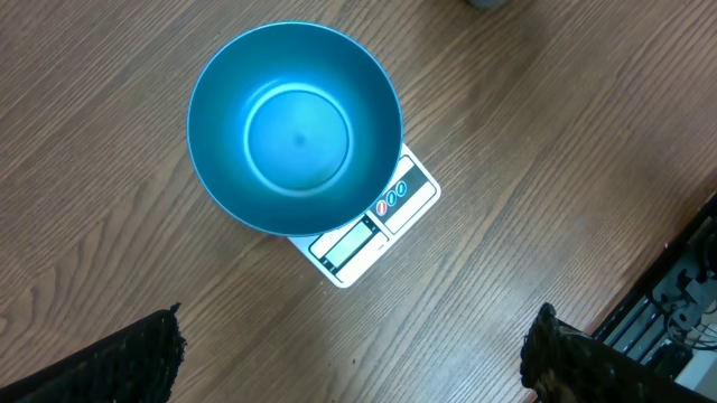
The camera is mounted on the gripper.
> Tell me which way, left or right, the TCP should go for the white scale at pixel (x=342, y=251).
left
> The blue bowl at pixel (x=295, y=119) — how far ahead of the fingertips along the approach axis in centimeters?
27.1
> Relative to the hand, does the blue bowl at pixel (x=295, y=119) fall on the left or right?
left
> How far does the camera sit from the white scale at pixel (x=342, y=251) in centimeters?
37.6
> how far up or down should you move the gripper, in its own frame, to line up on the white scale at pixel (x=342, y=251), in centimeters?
down 13.9
